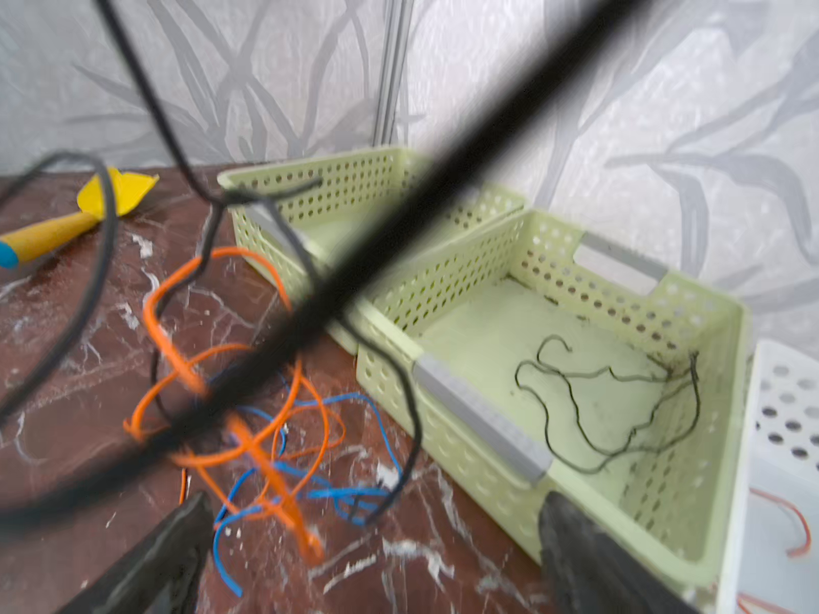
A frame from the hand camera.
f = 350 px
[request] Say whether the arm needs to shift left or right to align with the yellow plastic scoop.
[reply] From what I can see, left.
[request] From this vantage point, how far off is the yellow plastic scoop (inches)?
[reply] Somewhere near 11.9 inches.
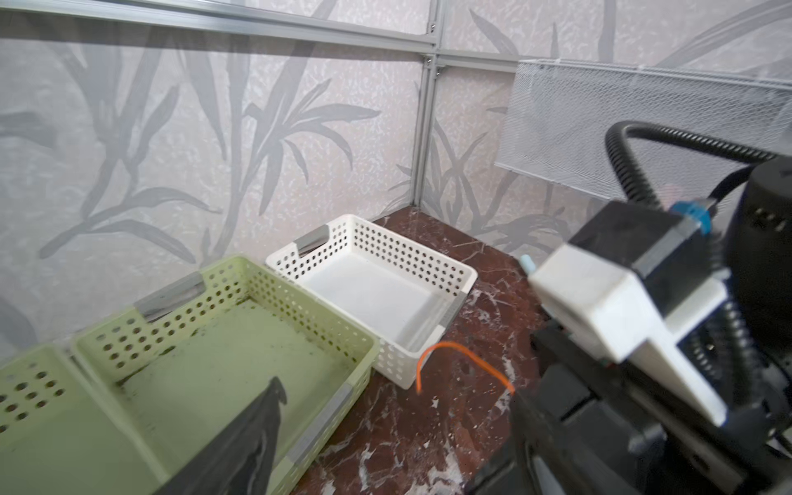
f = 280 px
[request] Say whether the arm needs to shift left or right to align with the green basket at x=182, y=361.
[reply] From what I can see, left.
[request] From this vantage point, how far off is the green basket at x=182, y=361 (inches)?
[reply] Somewhere near 15.2 inches.
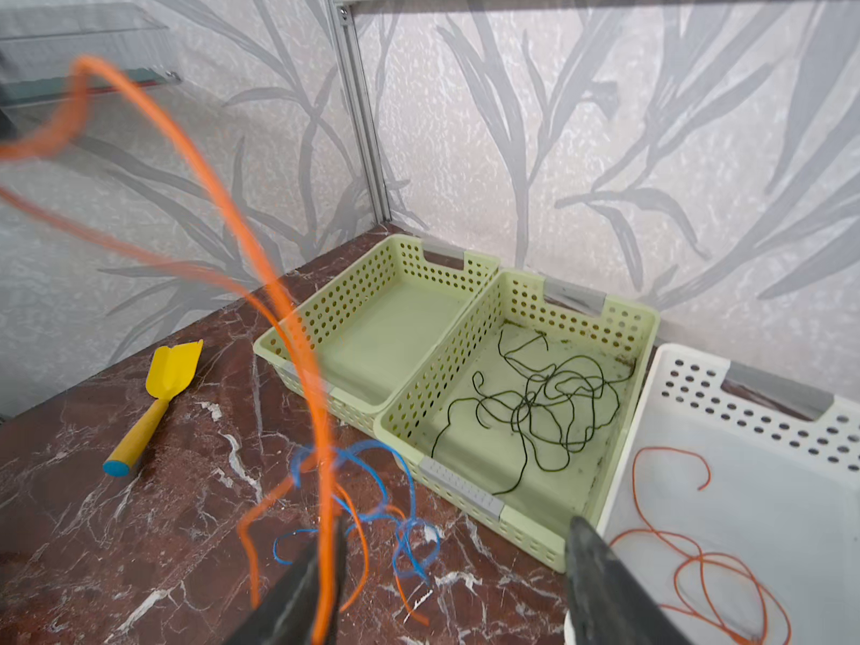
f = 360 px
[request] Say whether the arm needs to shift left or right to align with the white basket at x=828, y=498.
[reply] From what I can see, right.
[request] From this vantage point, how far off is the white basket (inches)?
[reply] Somewhere near 13.5 inches.
